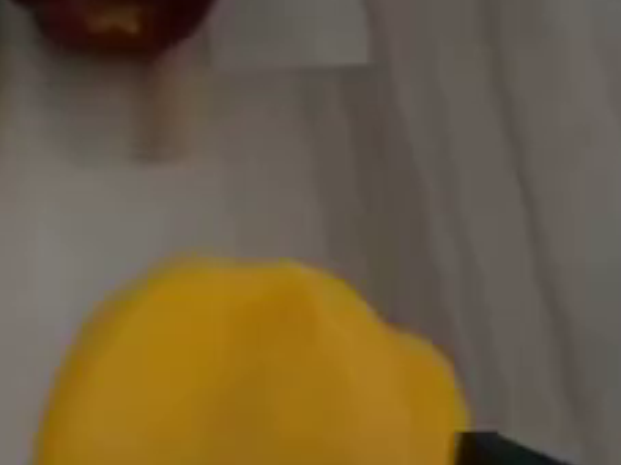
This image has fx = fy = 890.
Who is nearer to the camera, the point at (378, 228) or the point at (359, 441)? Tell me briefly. Closer: the point at (359, 441)
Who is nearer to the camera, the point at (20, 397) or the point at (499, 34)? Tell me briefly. Closer: the point at (20, 397)
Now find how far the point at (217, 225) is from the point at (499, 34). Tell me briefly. Just about 92 mm.
